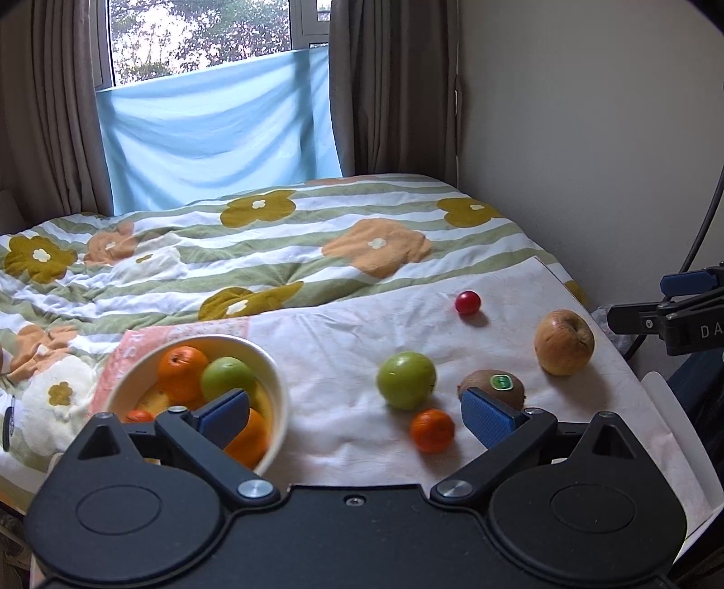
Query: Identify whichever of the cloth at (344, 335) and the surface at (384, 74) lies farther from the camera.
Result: surface at (384, 74)
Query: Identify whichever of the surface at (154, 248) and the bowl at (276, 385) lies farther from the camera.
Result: surface at (154, 248)
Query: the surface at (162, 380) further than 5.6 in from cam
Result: yes
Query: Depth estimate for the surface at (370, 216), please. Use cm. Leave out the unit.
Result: 102.4
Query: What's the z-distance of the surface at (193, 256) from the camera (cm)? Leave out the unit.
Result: 88.5
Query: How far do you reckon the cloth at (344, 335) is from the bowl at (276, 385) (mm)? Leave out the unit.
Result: 110
